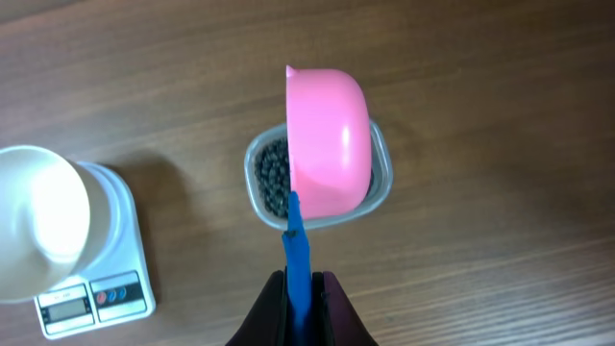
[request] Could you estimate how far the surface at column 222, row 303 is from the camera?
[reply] 40.9 cm.
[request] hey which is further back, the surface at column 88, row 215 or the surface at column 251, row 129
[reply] The surface at column 251, row 129.
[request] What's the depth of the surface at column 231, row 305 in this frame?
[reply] 40.9 cm.
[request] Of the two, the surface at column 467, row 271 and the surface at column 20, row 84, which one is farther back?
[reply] The surface at column 20, row 84.
